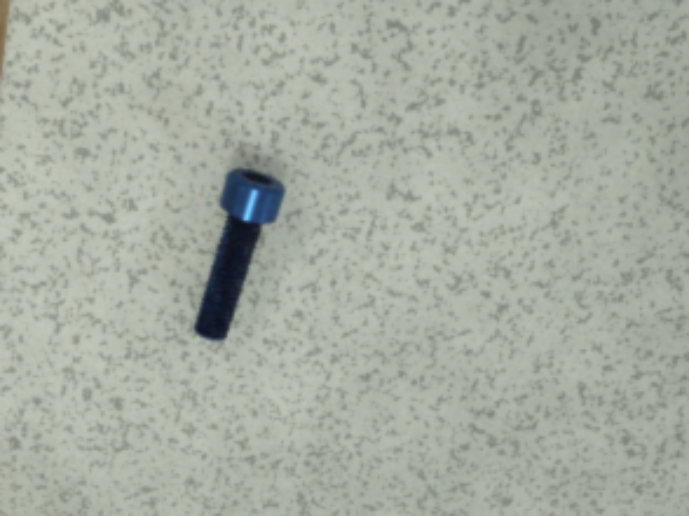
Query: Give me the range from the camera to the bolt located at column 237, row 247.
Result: Seen from the camera, the bolt located at column 237, row 247 lies at a depth of 0.326 m.
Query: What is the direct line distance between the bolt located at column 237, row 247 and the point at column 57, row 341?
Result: The distance from the bolt located at column 237, row 247 to the point at column 57, row 341 is 0.100 m.
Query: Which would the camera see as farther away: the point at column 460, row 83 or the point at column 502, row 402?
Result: Of the point at column 460, row 83 and the point at column 502, row 402, the camera is farther from the point at column 502, row 402.
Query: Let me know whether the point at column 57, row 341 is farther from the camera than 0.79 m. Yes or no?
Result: No
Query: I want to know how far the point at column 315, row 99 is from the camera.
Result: The point at column 315, row 99 has a depth from the camera of 0.329 m.
